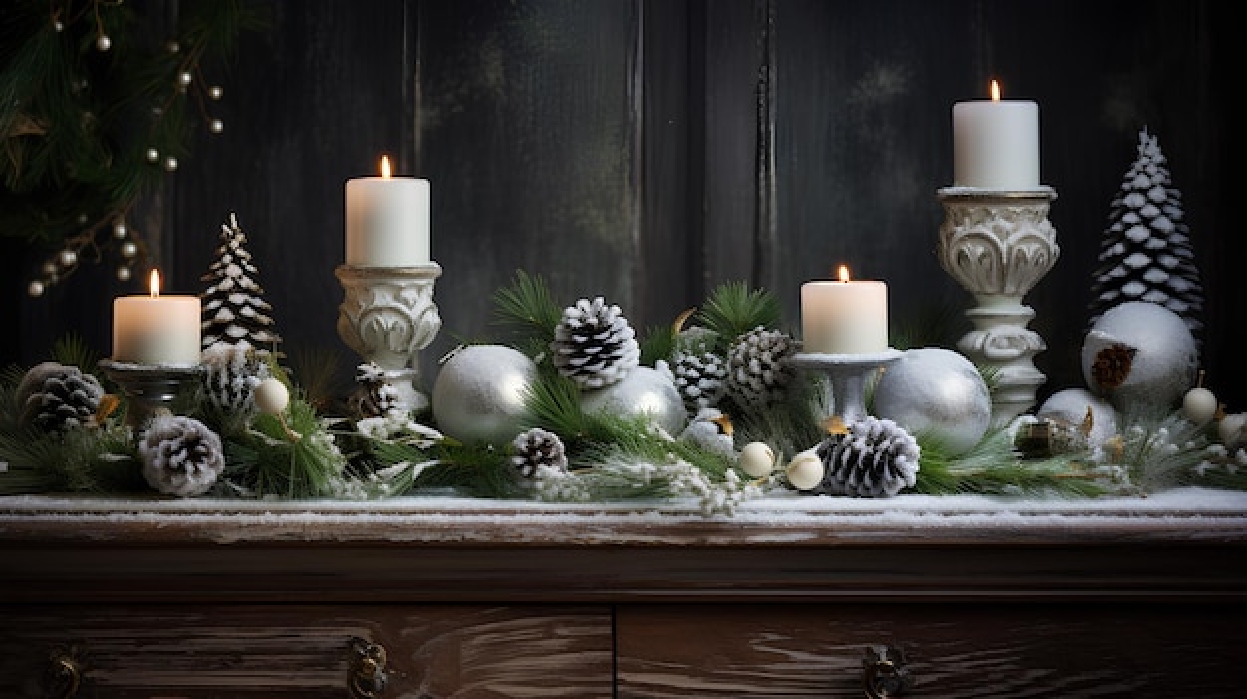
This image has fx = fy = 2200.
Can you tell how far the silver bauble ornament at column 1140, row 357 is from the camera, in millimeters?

The silver bauble ornament at column 1140, row 357 sits about 1882 millimeters away.

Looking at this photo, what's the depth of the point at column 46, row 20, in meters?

Roughly 2.031 meters from the viewpoint.

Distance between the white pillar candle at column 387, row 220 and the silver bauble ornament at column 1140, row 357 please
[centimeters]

Looks like 65.2 centimeters.

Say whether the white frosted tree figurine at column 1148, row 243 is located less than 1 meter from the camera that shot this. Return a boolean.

False

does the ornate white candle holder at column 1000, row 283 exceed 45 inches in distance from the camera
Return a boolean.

True

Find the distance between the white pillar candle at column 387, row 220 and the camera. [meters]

It's roughly 1.838 meters from the lens.

